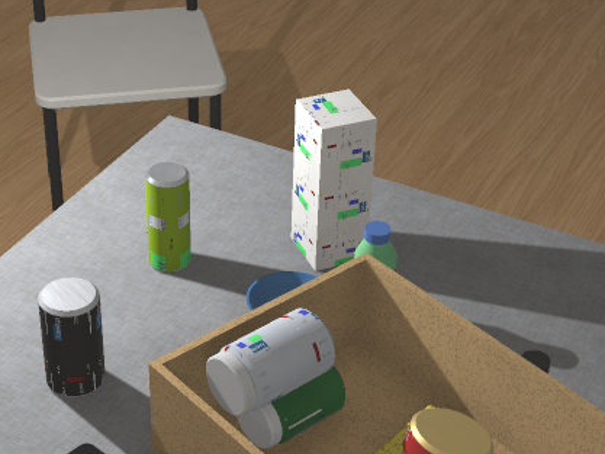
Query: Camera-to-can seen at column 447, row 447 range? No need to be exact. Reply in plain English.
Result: Its depth is about 130 cm.
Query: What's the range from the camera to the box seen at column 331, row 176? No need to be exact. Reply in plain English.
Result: The box seen at column 331, row 176 sits about 159 cm away.
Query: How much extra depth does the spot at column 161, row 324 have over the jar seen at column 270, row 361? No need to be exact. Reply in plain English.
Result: By about 25 cm.
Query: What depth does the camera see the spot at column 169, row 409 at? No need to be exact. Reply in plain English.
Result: 134 cm from the camera.
